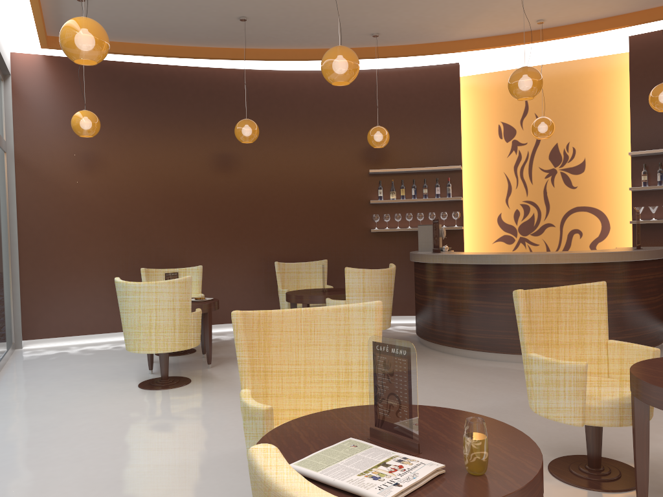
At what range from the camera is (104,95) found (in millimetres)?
7757

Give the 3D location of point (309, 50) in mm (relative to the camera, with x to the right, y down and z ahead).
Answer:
(-308, -2810, 8157)

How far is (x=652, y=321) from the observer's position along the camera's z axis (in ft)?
19.3

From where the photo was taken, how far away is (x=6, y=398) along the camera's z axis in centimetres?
502

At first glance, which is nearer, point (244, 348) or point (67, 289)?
point (244, 348)

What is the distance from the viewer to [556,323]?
3.43m

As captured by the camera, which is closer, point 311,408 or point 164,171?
point 311,408

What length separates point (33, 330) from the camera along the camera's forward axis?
746 centimetres

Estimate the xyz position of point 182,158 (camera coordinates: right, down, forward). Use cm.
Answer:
(-211, -127, 813)

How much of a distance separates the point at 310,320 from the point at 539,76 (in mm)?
3426

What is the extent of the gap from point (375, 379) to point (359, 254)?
6803 mm

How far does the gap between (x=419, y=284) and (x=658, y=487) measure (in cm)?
402

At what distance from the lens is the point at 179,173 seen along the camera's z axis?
811cm

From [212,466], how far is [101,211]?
531 centimetres

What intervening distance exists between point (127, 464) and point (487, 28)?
22.0 feet

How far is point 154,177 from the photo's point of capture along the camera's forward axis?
800 centimetres

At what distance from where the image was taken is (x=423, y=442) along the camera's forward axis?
71.2 inches

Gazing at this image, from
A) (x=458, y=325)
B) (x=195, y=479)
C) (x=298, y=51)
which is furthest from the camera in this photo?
(x=298, y=51)

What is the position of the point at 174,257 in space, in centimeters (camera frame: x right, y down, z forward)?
(-222, 13, 811)

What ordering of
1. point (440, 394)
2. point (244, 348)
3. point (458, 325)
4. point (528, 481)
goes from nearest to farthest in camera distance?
point (528, 481) → point (244, 348) → point (440, 394) → point (458, 325)

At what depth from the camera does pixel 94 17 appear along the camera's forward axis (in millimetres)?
6779

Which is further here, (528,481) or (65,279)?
(65,279)

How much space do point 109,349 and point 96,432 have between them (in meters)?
3.34
